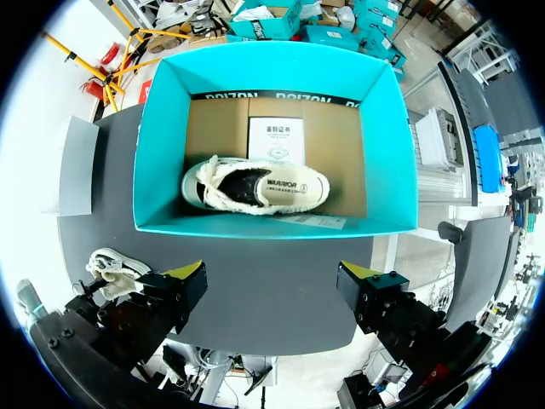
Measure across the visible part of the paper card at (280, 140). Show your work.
Real span ≈ 11.0 cm
Opposite edges: (248, 139), (303, 141)
Apparent span = √((303 - 248)² + (141 - 139)²) = 55 px
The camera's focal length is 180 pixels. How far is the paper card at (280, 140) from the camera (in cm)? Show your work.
Distance from the camera = focal length · real span / apparent span = 180 · 11.0 / 55 = 36.0 cm
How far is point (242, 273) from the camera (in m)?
0.349
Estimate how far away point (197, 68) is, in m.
0.236
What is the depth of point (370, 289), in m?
0.070
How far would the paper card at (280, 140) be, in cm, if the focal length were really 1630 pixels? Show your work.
Distance from the camera = focal length · real span / apparent span = 1630 · 11.0 / 55 = 326.0 cm
